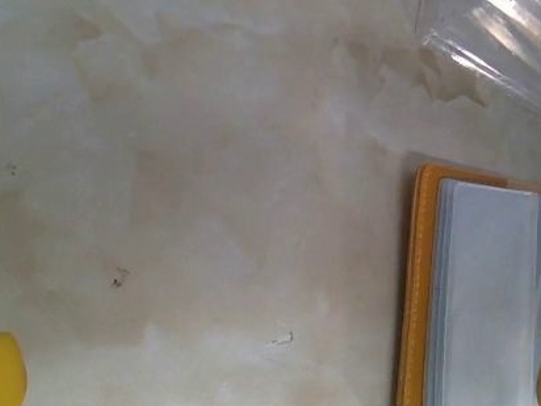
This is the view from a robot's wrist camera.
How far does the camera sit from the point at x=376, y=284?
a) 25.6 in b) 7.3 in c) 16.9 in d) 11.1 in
b) 7.3 in
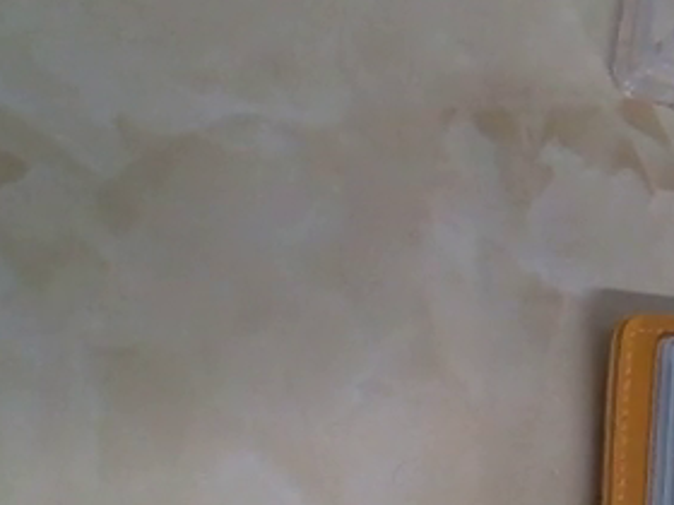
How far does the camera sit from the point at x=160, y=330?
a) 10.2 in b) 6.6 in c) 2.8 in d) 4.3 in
b) 6.6 in
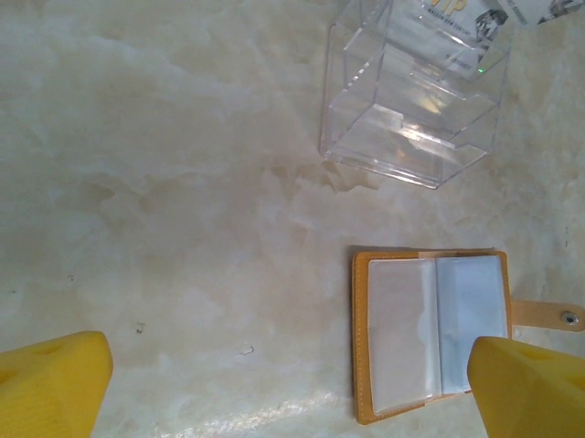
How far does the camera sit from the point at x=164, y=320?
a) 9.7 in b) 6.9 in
b) 6.9 in
